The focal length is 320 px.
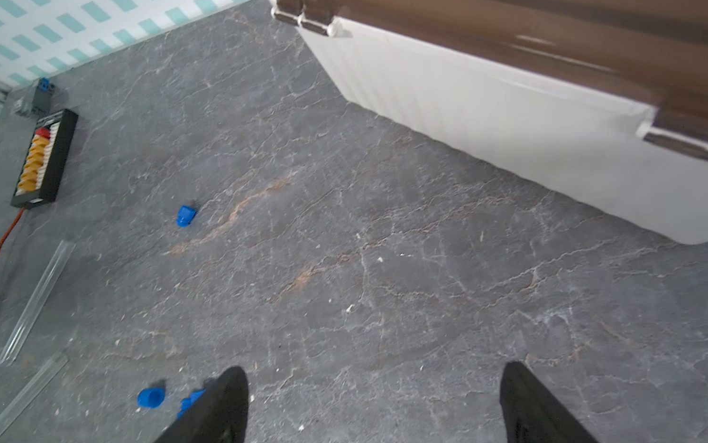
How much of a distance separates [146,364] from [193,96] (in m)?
0.315

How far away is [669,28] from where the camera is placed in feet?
0.355

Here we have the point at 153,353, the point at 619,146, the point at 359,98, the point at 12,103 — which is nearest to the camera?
the point at 619,146

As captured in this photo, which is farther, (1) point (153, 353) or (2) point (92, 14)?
(2) point (92, 14)

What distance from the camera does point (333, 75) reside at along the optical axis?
0.294 metres

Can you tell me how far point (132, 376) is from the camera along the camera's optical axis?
347 mm

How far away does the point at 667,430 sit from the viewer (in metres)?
0.185

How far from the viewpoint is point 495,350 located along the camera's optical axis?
0.755 feet

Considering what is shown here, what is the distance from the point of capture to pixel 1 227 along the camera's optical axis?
52.7 centimetres

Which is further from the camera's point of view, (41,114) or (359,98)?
(41,114)

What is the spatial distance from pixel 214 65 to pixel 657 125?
1.593 feet

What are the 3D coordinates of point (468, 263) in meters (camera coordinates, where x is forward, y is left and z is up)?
(0.253, -0.093, -0.031)

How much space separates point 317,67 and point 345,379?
312 millimetres

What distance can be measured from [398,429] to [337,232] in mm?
157

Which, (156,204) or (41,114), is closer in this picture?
(156,204)

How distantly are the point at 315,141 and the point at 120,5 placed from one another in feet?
1.486

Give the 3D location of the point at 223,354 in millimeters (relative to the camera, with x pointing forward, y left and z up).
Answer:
(314, 122, -117)

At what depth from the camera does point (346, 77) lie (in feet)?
0.908

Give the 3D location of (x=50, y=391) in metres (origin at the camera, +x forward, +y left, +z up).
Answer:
(0.385, 0.341, -0.178)

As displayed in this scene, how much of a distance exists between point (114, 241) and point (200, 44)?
28.2 centimetres

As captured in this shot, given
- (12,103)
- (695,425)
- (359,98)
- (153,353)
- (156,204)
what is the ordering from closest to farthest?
(695,425)
(359,98)
(153,353)
(156,204)
(12,103)

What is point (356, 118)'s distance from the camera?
334 mm

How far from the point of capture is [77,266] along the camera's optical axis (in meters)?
0.432
